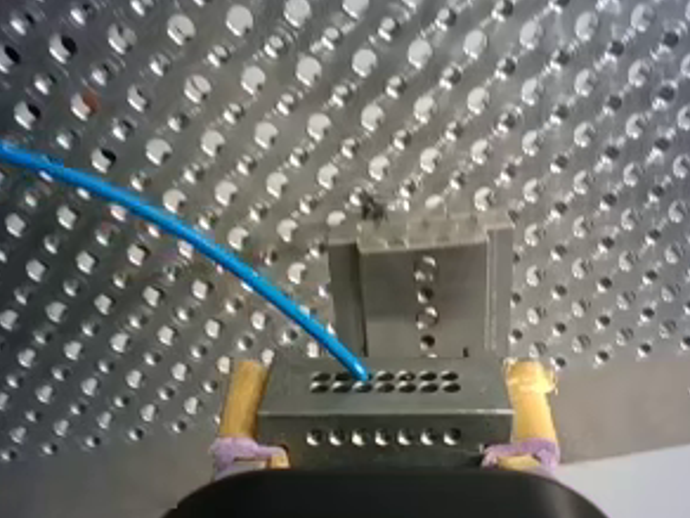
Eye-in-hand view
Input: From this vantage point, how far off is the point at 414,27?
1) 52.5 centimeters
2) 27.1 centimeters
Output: 2
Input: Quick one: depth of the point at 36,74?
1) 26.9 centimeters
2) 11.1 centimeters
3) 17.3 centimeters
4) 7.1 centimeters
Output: 1
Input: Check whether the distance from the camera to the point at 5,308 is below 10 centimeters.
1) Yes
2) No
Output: 2
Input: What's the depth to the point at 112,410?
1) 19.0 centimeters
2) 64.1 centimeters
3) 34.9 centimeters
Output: 3
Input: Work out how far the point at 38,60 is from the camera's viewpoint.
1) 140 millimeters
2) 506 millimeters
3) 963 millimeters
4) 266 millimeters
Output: 4
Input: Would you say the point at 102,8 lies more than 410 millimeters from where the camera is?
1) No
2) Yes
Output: 1
